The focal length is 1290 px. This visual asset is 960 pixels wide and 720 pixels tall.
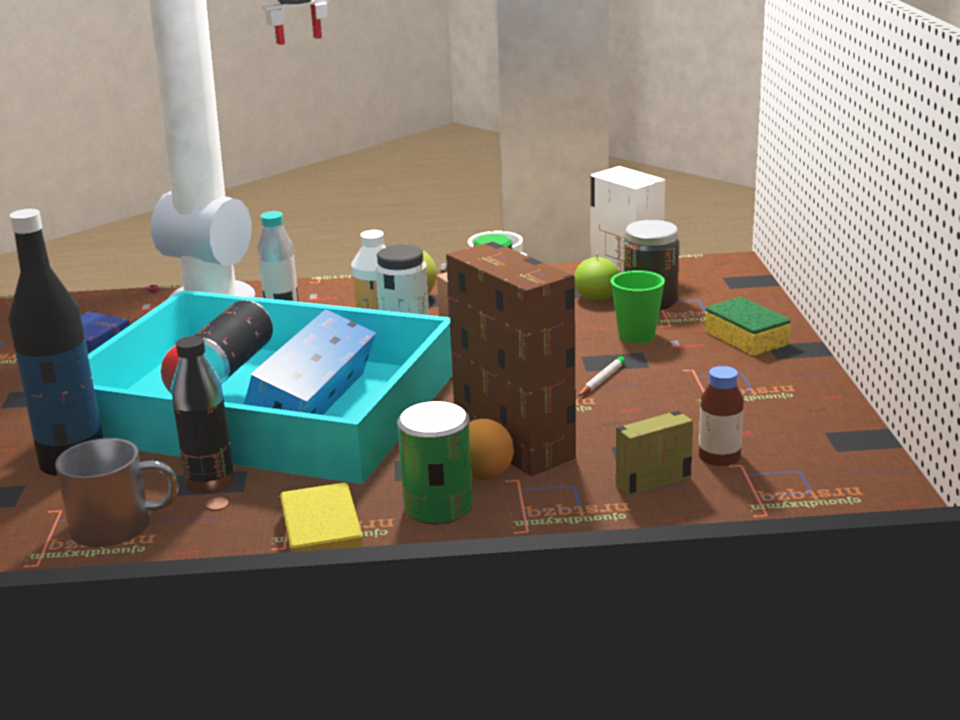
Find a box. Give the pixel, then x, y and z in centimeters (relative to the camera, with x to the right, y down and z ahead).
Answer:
(312, 367), at (-20.0, 0.9, 153.6)

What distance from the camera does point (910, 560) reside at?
3.222ft

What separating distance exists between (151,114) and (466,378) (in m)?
3.521

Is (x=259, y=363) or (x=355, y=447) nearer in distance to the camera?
(x=355, y=447)

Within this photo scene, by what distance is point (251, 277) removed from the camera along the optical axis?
4.112 metres

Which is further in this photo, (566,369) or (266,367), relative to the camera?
(266,367)

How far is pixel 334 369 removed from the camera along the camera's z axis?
1.547 meters

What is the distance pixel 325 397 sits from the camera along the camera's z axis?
60.96 inches

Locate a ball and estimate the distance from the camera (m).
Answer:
(489, 449), 1.386 m

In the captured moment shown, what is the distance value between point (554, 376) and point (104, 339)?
70.6cm

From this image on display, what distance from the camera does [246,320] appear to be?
62.18 inches

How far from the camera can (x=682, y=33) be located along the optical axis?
15.609ft

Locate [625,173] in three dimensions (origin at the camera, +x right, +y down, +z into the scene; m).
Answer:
(0.217, -0.279, 1.925)

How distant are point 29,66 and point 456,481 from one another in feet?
11.456

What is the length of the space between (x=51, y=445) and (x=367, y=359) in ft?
1.349

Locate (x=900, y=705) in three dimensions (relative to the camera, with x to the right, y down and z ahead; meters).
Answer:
(0.340, 0.279, 1.041)

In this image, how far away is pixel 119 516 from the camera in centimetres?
132.2

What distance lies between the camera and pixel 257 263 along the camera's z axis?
166.38 inches

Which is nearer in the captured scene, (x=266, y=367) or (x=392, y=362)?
(x=266, y=367)
